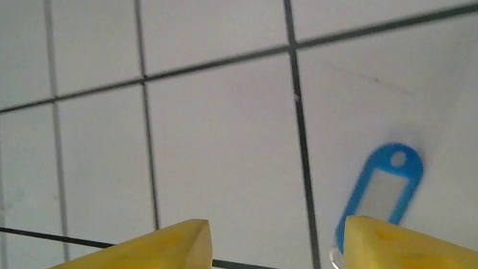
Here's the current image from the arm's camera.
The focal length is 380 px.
[request] Is the key seen at x=381, y=193 still farther away than 4in along the line the tool tip is pointing? True or false?
[reply] false
[request] how much do we shift the wrist sideways to center the fingers on the key seen at x=381, y=193
[reply] 1.6in to the right
